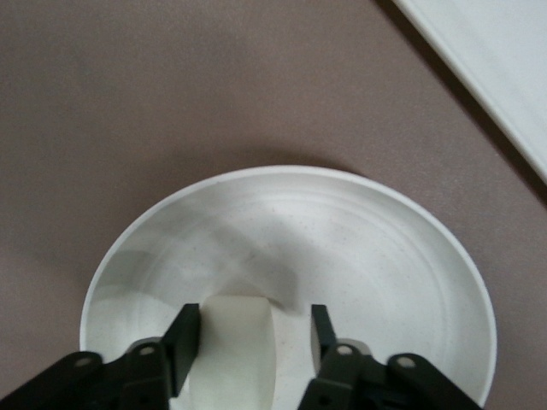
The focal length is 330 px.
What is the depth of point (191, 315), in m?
0.145
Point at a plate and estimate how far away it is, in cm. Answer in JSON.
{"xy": [299, 237], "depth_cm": 15.9}
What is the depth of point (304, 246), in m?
0.160
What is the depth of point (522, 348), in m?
0.179
